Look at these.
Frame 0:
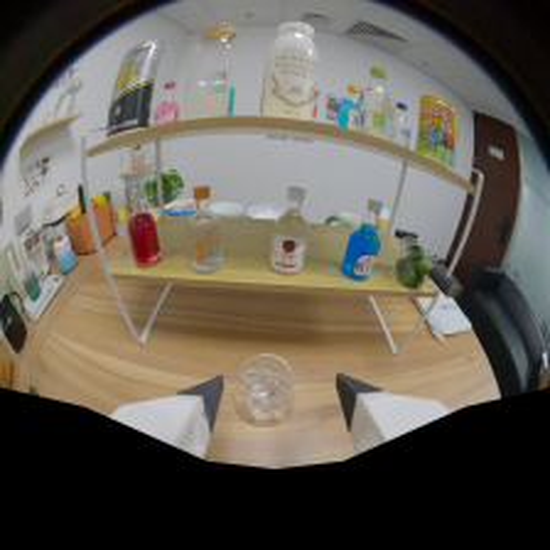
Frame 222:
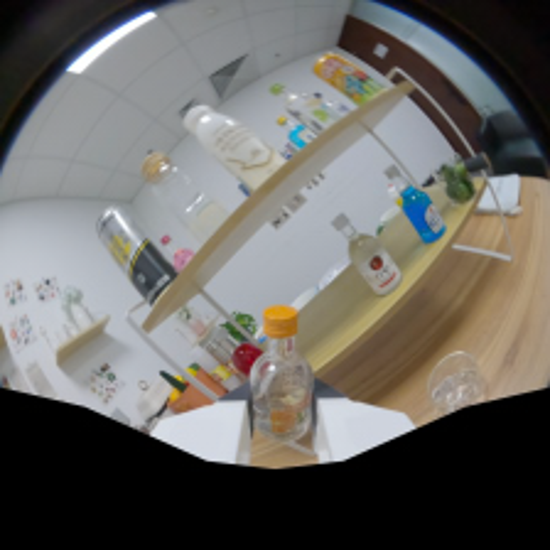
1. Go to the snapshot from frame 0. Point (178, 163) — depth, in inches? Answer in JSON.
{"estimate_in": 67.4}
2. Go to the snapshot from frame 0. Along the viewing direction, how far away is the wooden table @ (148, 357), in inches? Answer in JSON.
{"estimate_in": 11.9}
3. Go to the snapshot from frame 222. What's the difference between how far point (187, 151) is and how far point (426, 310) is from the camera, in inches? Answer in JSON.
{"estimate_in": 60.1}
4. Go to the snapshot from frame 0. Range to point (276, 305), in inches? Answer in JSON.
{"estimate_in": 17.3}
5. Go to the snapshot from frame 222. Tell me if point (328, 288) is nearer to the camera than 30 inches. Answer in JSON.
{"estimate": true}
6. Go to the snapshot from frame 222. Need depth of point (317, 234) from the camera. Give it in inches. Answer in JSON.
{"estimate_in": 78.5}
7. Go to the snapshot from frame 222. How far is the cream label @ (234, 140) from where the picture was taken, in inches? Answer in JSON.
{"estimate_in": 7.3}
